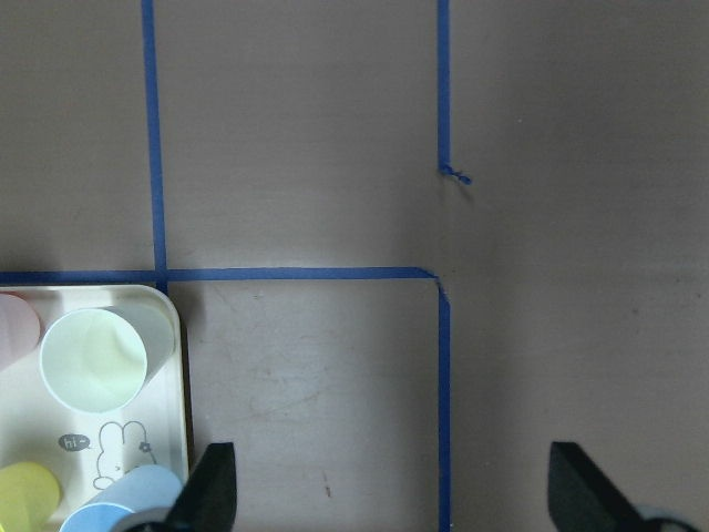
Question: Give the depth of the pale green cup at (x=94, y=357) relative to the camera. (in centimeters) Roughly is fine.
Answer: 44cm

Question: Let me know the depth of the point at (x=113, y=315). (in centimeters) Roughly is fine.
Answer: 36cm

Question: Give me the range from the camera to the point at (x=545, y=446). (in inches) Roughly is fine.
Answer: 17in

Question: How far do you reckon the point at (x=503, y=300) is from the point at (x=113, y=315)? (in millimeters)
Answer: 303mm

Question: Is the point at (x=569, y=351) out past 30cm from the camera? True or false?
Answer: True

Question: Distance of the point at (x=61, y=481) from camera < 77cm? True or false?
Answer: True

